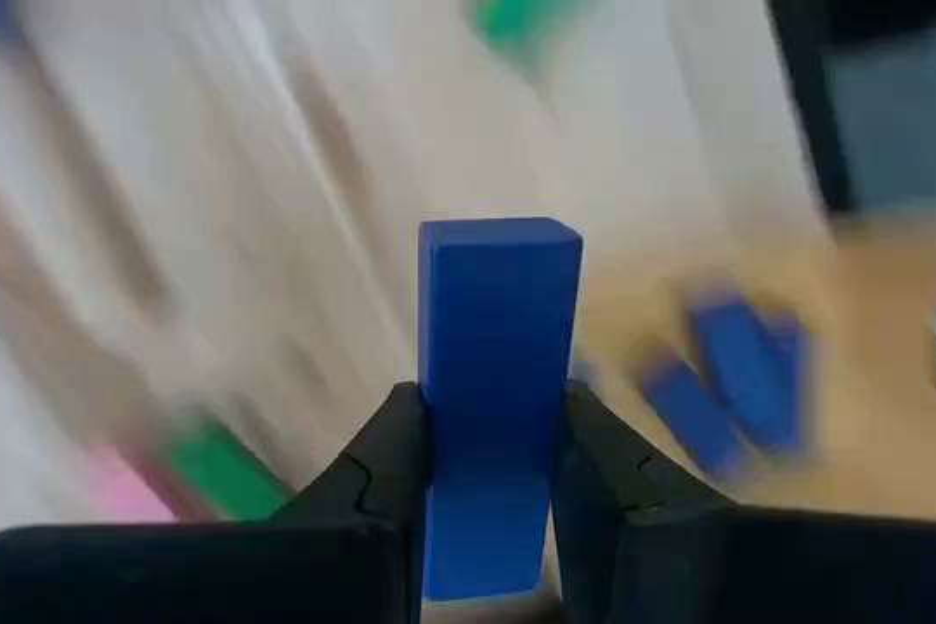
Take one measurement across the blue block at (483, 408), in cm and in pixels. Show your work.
Real span ≈ 2.2 cm
Opposite edges: (426, 408), (560, 409)
Apparent span = √((560 - 426)² + (409 - 408)²) = 134 px
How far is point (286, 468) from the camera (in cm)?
27.9
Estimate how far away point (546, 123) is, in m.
0.27
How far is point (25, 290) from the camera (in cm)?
24.5
